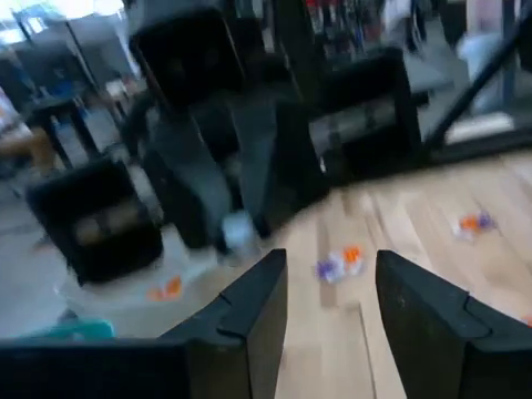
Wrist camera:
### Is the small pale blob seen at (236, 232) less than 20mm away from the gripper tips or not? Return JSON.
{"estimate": false}

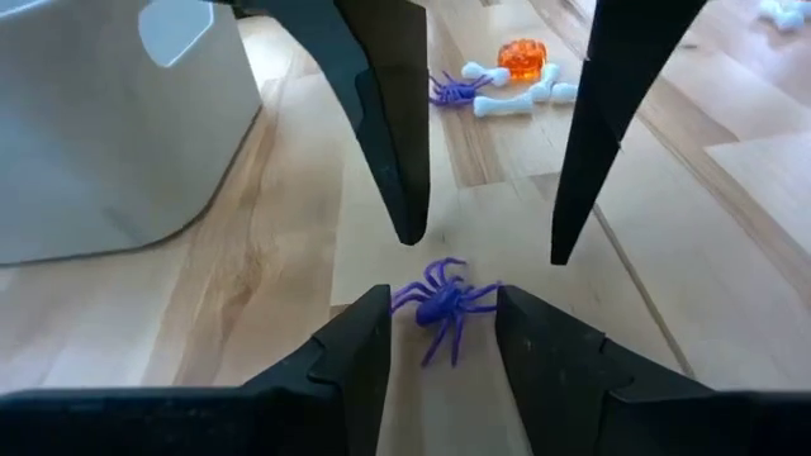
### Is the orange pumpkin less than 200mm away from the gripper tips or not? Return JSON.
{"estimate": true}

